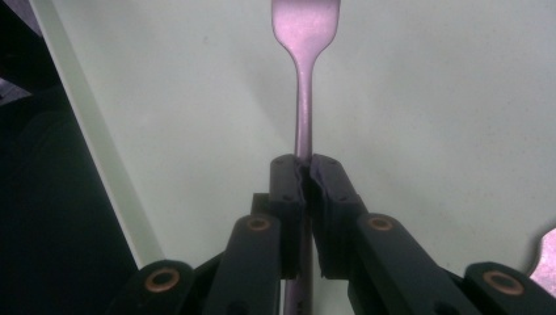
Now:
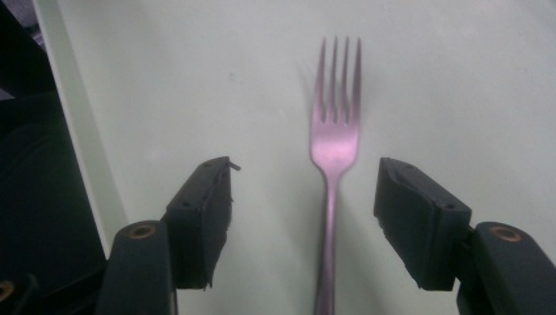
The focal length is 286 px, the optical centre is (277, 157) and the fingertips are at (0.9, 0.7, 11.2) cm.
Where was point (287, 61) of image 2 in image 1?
[254, 16]
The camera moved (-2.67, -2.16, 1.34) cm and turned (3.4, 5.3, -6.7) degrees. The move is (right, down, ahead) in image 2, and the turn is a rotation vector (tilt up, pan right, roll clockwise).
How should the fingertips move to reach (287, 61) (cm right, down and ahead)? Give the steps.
Same point in image 1: (254, 16)
Lens distortion: small
With the camera's turn undone = (254, 16) rotated by (-3.4, -5.3, 6.7) degrees = (244, 32)
Disparity in x = 244 - 287 = -43 px
Pixels from centre = 244 - 277 = -33 px
Depth = (focal length * move right - pixels from centre * move ahead) / disparity = (286 * (-2.67) - (-33) * 1.34) / (-43) = (-763.62 - (-44.22)) / (-43) = -719.4 / (-43) = 16.7 cm
Right of the camera = (x - centre x) * depth / focal length = (287 - 277) * 16.7 / 286 = 0.6 cm
Down from the camera = (y - centre y) * depth / focal length = (61 - 157) * 16.7 / 286 = -5.6 cm
From the fingertips = (right, down, depth) - fingertips = (0.6, -5.6, 16.7) - (0.9, 0.7, 11.2) = (-0.3, -6.3, 5.5) cm
Is that point where the fingertips would close? no
